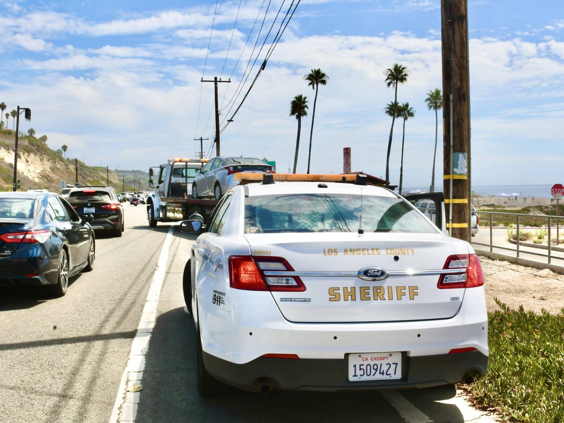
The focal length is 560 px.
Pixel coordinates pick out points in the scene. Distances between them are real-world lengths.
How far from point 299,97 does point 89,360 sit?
181ft

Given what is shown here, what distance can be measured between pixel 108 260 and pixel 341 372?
33.0 feet

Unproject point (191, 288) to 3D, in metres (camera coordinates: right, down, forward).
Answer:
(-1.05, 0.89, 6.53)

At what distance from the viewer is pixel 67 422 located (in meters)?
3.82

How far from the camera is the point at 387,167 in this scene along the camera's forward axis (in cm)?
6939

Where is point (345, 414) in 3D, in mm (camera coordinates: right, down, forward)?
(453, 1444, 3986)

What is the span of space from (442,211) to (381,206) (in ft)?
8.60

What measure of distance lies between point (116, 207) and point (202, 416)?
15.5 m

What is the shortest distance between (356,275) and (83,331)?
12.9 feet

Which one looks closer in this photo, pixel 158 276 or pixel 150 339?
pixel 150 339

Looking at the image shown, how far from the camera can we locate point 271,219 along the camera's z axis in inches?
162

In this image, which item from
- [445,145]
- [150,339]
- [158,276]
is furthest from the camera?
[158,276]

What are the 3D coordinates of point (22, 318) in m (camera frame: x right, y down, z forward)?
(-3.11, 1.28, 6.81)

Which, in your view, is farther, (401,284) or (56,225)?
(56,225)

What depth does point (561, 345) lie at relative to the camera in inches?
198

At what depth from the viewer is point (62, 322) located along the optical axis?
21.6 feet

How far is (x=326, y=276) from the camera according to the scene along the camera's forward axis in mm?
3453

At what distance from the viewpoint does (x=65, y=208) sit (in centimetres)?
964

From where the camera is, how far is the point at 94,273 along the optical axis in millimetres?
10450

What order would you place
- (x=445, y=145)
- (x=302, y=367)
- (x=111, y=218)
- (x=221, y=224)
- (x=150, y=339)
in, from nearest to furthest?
(x=302, y=367), (x=221, y=224), (x=150, y=339), (x=445, y=145), (x=111, y=218)

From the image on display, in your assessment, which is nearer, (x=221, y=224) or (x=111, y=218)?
(x=221, y=224)

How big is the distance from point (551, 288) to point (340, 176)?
4.08 meters

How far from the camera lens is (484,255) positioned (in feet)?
46.8
